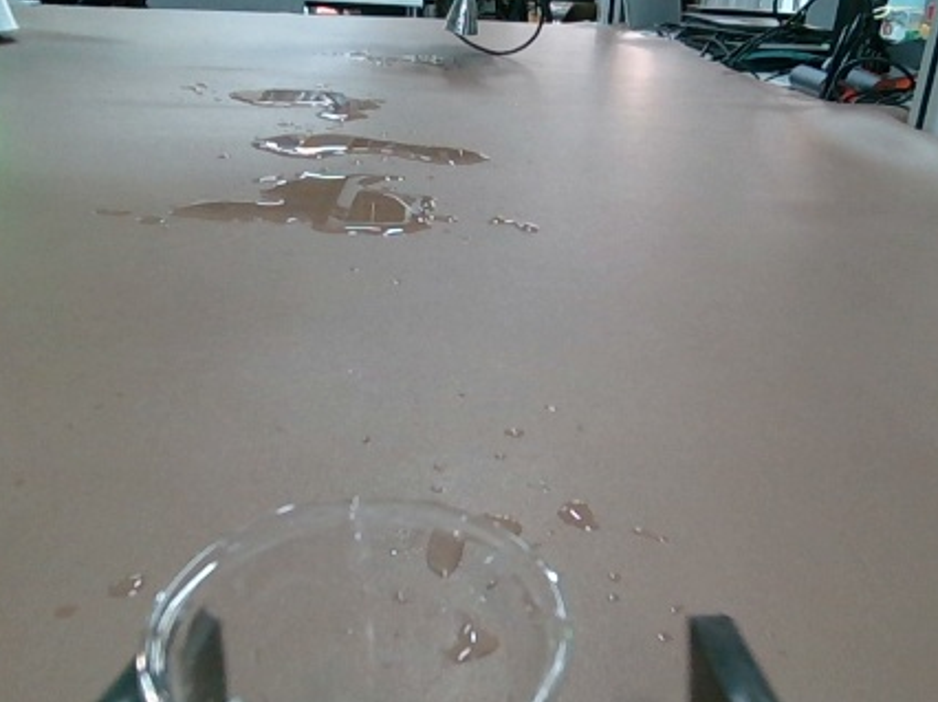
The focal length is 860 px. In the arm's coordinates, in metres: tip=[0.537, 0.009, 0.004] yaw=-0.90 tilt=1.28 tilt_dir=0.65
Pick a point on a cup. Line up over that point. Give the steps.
Cup: pixel (351, 663)
Where the gripper would land: (451, 666)
Gap right in the image ≈ -0.019 m
Gap up in the image ≈ -0.001 m
Image right, in the arm's axes = (cos(yaw), sin(yaw)) = (cos(-0.90), sin(-0.90)) = (0.622, -0.783)
Image up, in the arm's axes = (-sin(yaw), cos(yaw)) = (0.783, 0.622)
Move = gap right * image right + gap up * image up = -0.019 * (0.622, -0.783) + (-0.001) * (0.783, 0.622) = (-0.013, 0.014) m
Goal = tip + move = (0.537, 0.009) + (-0.013, 0.014) = (0.524, 0.023) m
Distance to move = sqrt((-0.013)^2 + 0.014^2) = 0.019 m
Lined up before moving (within 0.02 m)? 0.019 < 0.02, so yes
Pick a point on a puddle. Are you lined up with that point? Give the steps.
Puddle: pixel (360, 205)
Where the gripper would land: (451, 666)
Gap right in the image ≈ -0.067 m
Gap up in the image ≈ 0.334 m
Image right, in the arm's axes = (cos(yaw), sin(yaw)) = (cos(-0.90), sin(-0.90)) = (0.622, -0.783)
Image up, in the arm's axes = (-sin(yaw), cos(yaw)) = (0.783, 0.622)
Move = gap right * image right + gap up * image up = -0.067 * (0.622, -0.783) + 0.334 * (0.783, 0.622) = (0.220, 0.260) m
Goal = tip + move = (0.537, 0.009) + (0.220, 0.260) = (0.757, 0.269) m
Distance to move = sqrt(0.220^2 + 0.260^2) = 0.341 m
Lined up (within 0.02 m)? 0.341 >= 0.02, so no
